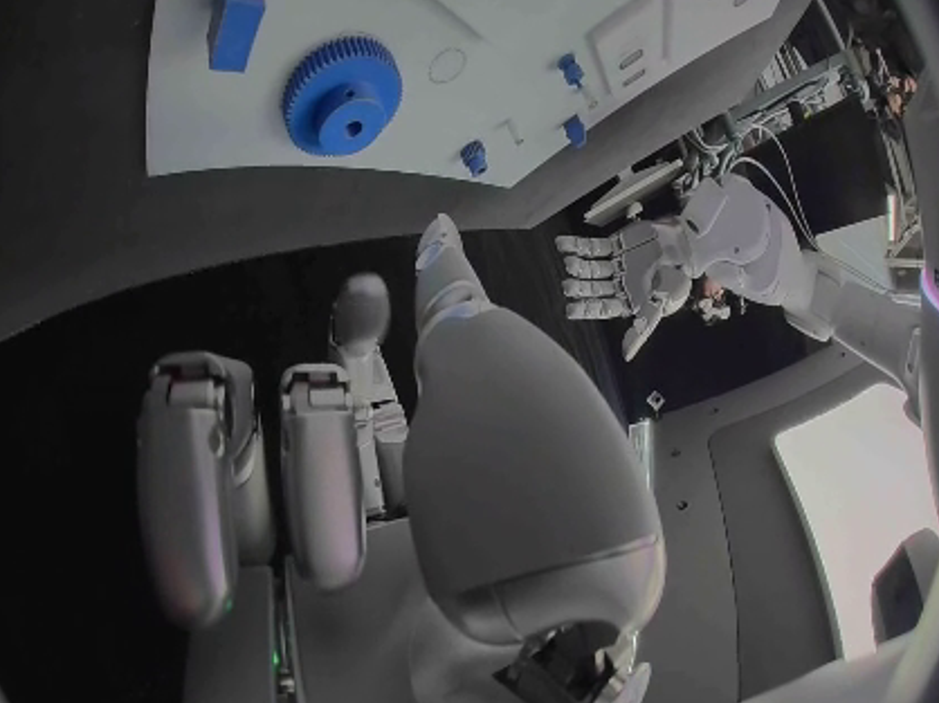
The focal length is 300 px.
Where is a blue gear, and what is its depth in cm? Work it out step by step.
Location: (344, 93)
Opposite edges: (342, 39), (342, 153)
Apparent size = 153 - 39 = 114 px
Physical size ≈ 4.6 cm
Distance = focal length * physical size / apparent size = 300 * 4.6 / 114 = 12.1 cm
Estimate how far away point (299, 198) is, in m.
0.198
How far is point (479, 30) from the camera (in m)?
0.118
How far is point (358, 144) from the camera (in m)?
0.143
